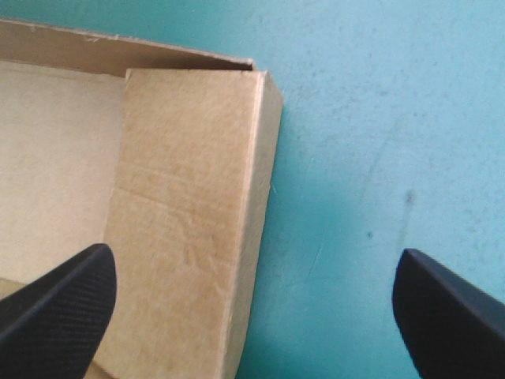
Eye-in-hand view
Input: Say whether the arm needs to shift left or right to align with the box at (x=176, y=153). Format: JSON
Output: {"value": "left"}
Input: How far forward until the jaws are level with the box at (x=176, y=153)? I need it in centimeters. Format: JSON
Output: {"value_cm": 10.1}
